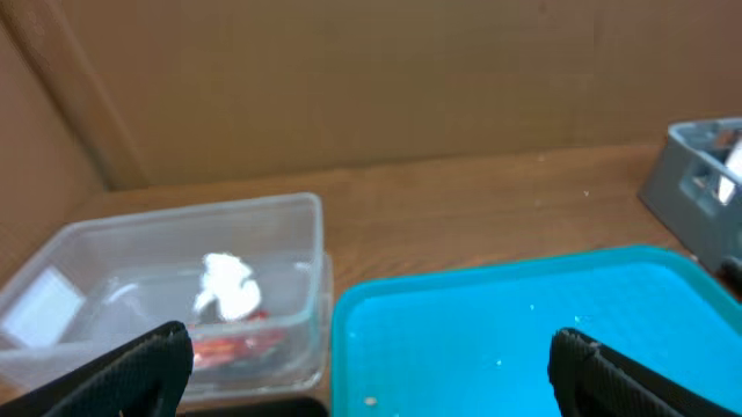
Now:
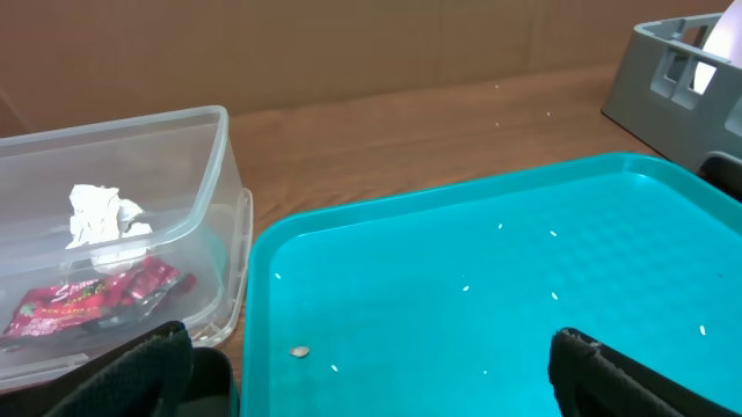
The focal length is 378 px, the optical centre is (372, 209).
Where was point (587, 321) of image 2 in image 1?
hidden
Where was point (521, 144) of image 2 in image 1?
[558, 224]
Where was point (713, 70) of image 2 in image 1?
[732, 186]
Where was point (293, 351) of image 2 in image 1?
[366, 401]
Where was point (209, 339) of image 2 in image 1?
[304, 383]
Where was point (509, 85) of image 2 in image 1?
[553, 158]
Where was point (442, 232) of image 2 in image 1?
[483, 308]
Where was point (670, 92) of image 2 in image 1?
[696, 195]
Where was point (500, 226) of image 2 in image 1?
[532, 307]
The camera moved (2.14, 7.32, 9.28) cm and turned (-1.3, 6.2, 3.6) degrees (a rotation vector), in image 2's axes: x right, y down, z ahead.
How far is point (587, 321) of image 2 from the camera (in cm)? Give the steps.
In image 1: hidden, so can't triangulate
Estimated depth ~ 25.8 cm
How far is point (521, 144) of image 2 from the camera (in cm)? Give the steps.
In image 1: (558, 224)
Lens distortion: small
With the camera's turn undone = (558, 224) rotated by (1.3, -6.2, -3.6) degrees = (510, 205)
Disparity in y = 205 - 144 = 61 px
Pixels from centre = 205 - 209 = -4 px
Depth = (focal length * move down - pixels from centre * move ahead) / disparity = (378 * 7.32 - (-4) * 9.28) / 61 = (2766.96 - (-37.12)) / 61 = 2804.08 / 61 = 46.0 cm
